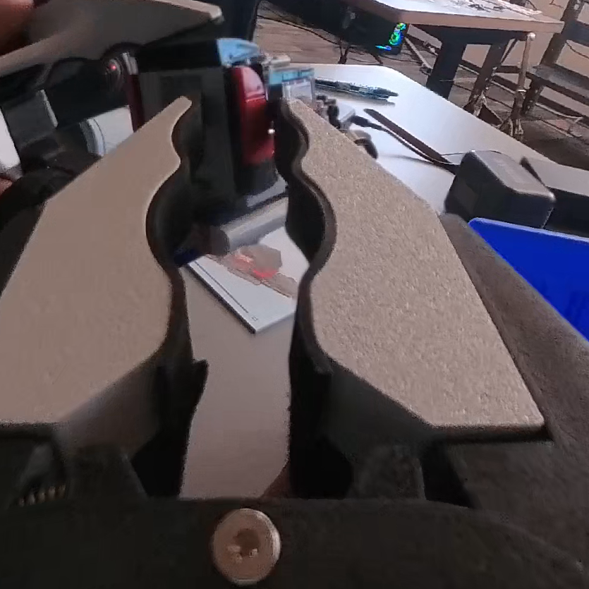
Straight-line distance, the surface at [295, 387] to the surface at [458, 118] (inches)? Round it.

22 in.

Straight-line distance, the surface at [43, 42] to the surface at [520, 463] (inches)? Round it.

6 in.

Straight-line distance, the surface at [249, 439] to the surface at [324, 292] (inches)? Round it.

8 in.

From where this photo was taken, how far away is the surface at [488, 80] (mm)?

3228 mm.

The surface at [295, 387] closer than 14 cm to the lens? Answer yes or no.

No.

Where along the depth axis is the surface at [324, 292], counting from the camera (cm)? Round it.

8 cm.

